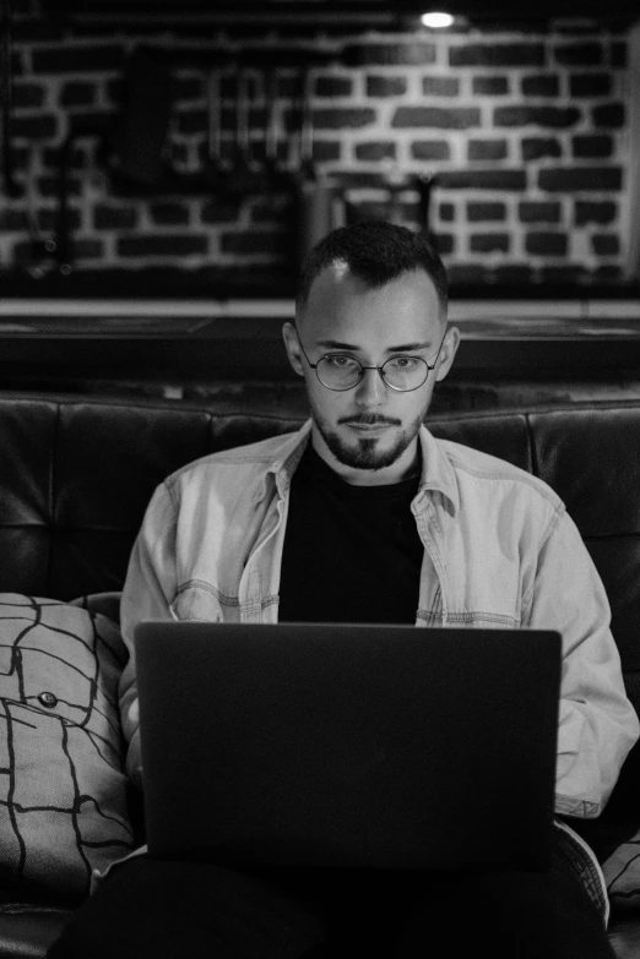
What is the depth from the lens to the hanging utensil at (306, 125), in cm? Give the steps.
Edges: (308, 68), (307, 182)
Real size across the view ≈ 39.3 cm
Size in the image = √((308 - 307)² + (182 - 68)²) = 114 px
Focal length ≈ 1140 px
Distance = focal length × real size / size in the image = 1140 × 39.3 / 114 = 393.0 cm
